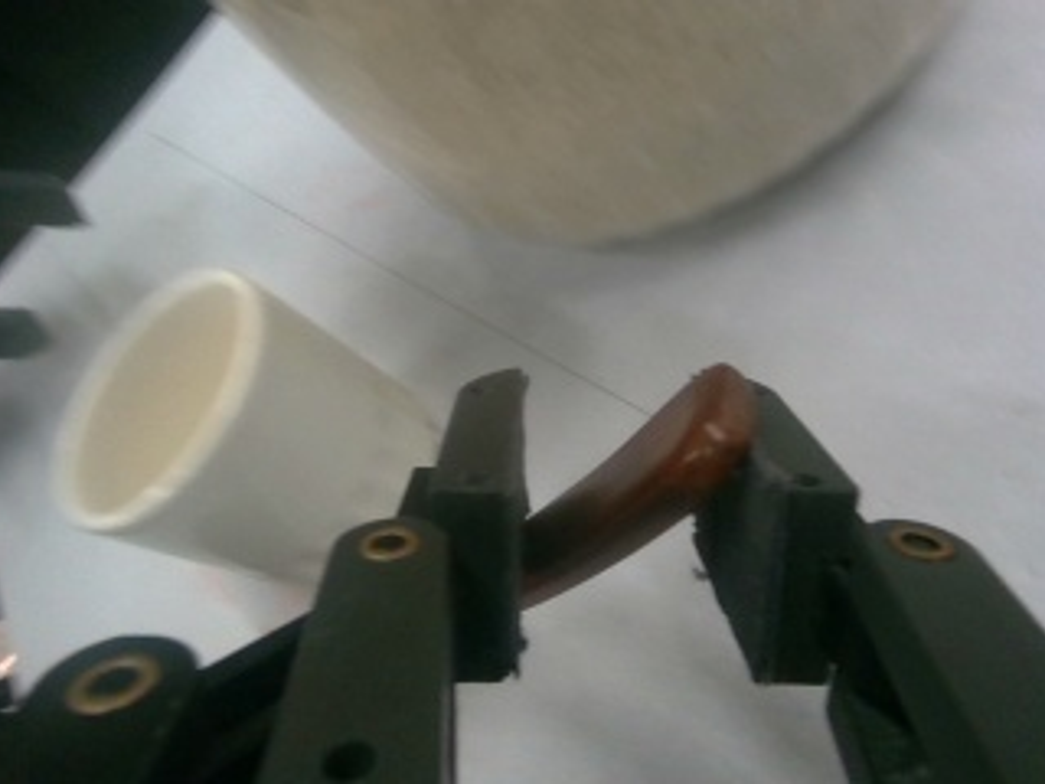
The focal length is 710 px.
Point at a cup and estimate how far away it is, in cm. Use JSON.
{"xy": [207, 432], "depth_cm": 13.5}
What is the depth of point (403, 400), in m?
0.188
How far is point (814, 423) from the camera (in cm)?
14.9
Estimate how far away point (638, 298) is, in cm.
18.7
